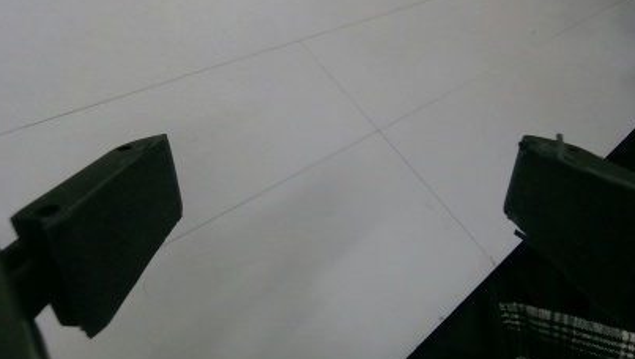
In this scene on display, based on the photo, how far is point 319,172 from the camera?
0.660 feet

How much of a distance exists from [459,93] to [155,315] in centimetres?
24.8

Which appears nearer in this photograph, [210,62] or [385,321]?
[385,321]

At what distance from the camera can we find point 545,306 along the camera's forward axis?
0.613ft

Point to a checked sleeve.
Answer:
[575, 340]

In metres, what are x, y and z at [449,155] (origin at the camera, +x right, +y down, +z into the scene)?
(0.090, -0.017, 0.231)

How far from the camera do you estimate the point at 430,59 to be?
0.908 feet

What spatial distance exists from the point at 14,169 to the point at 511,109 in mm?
321

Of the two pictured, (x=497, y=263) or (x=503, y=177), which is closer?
(x=497, y=263)

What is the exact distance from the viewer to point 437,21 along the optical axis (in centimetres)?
30.5

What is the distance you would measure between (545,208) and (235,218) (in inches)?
5.42

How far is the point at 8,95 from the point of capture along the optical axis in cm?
18.1

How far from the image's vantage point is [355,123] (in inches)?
8.88

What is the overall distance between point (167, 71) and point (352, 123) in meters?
0.121

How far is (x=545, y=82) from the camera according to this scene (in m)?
0.297

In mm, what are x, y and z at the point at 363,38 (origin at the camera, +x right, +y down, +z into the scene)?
(36, -112, 271)

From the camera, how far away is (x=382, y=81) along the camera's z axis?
0.252 meters

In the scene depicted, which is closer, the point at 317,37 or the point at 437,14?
the point at 317,37
